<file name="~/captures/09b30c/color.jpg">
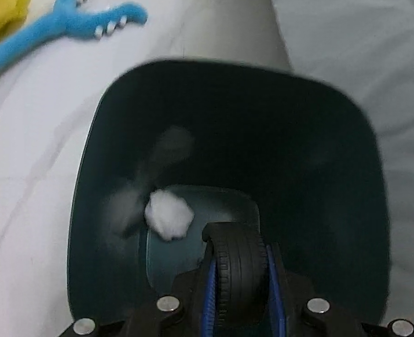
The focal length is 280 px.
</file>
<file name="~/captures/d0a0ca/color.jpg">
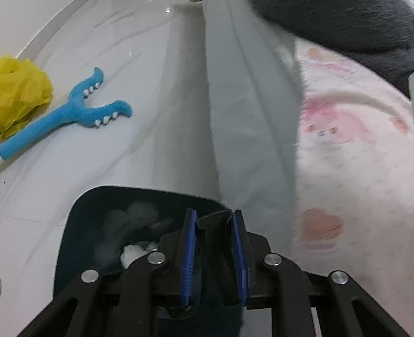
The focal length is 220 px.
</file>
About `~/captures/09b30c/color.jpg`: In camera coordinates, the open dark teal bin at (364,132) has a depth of 21.4 cm.
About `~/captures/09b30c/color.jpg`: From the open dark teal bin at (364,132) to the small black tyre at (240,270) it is 17.7 cm.
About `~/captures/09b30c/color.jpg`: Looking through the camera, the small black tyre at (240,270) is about 10.5 cm away.
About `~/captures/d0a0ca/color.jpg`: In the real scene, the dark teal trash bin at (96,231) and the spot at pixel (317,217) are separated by 30.5 cm, point to point.
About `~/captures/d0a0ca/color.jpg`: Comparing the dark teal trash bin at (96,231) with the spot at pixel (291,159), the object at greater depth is the dark teal trash bin at (96,231).
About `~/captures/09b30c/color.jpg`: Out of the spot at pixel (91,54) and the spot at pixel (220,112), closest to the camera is the spot at pixel (220,112).
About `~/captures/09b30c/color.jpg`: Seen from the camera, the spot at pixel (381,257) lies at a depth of 17.9 cm.
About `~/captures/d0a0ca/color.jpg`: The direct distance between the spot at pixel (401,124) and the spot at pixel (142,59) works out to 90.6 cm.
